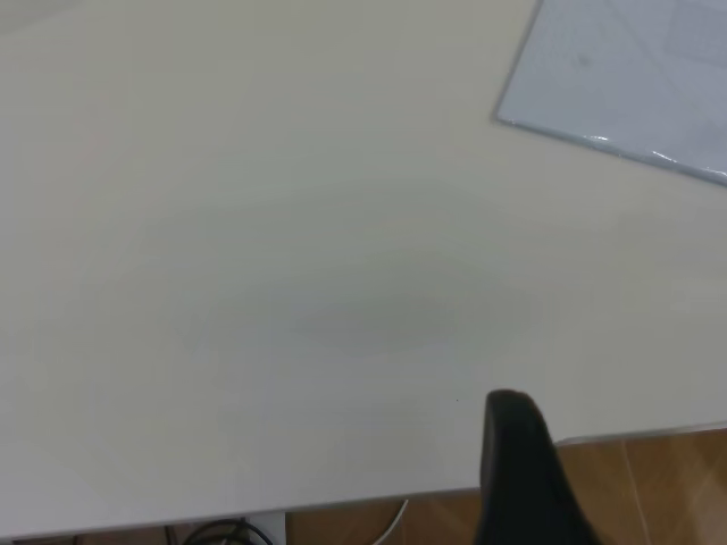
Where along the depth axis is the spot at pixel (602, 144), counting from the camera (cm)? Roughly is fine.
approx. 55 centimetres
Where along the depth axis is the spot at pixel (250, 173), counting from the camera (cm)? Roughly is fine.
approx. 56 centimetres
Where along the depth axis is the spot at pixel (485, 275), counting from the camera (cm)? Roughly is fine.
approx. 51 centimetres
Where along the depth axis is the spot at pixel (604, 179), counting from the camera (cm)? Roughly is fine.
approx. 54 centimetres
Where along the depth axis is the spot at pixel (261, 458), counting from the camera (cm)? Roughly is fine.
approx. 46 centimetres
